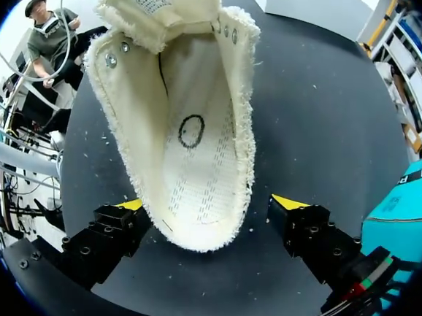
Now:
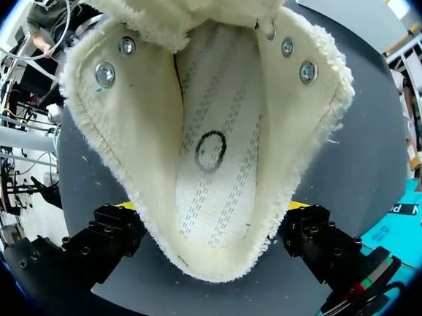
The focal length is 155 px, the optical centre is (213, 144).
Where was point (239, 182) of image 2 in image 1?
[219, 153]
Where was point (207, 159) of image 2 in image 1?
[189, 137]
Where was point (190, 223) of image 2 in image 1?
[177, 198]
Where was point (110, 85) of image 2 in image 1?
[113, 66]
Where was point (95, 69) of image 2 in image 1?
[105, 56]
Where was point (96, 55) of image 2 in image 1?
[106, 48]
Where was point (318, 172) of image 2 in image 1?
[301, 145]
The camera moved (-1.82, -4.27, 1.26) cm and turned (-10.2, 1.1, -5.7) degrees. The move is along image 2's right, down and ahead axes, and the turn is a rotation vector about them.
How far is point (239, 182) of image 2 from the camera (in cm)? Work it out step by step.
In image 1: (219, 153)
Lens distortion: small
With the camera's turn undone = (219, 153) rotated by (10.2, -1.1, 5.7) degrees = (216, 126)
Parallax in y = 126 - 182 = -56 px
Pixels from centre = 126 - 144 = -18 px
Depth = (focal length * move down - pixels from centre * move ahead) / parallax = (155 * (-4.27) - (-18) * 1.26) / (-56) = (-661.85 - (-22.68)) / (-56) = -639.17 / (-56) = 11.4 cm
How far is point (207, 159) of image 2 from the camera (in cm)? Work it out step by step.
In image 1: (189, 137)
Lens distortion: small
With the camera's turn undone = (189, 137) rotated by (10.2, -1.1, 5.7) degrees = (188, 106)
Parallax in y = 106 - 159 = -53 px
Pixels from centre = 106 - 144 = -38 px
Depth = (focal length * move down - pixels from centre * move ahead) / parallax = (155 * (-4.27) - (-38) * 1.26) / (-53) = (-661.85 - (-47.88)) / (-53) = -613.97 / (-53) = 11.6 cm
